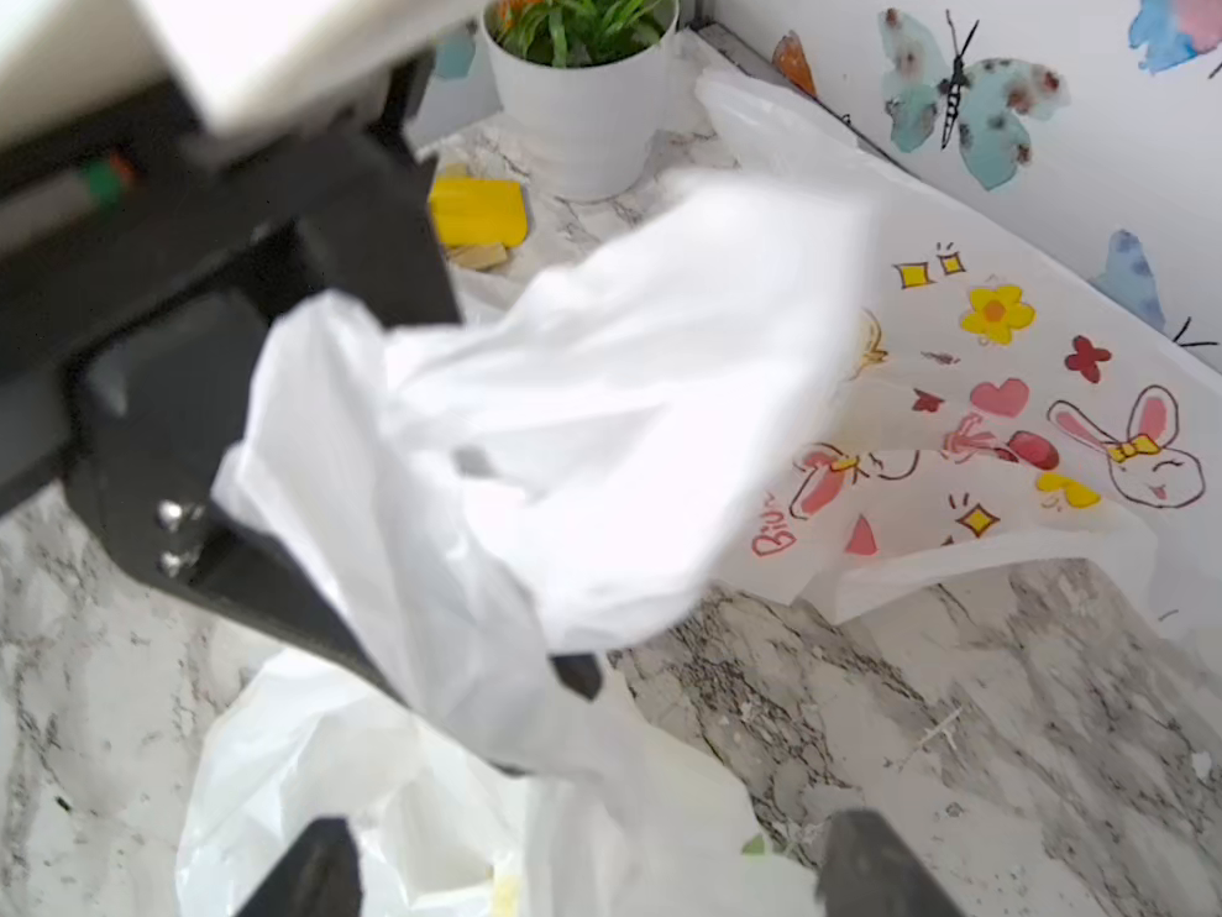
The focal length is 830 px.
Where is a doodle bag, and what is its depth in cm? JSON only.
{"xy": [1022, 434], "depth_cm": 40.2}
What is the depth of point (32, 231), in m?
0.094
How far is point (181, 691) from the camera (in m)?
0.423
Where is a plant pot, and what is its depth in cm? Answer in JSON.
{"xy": [585, 109], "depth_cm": 52.5}
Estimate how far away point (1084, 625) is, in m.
0.417
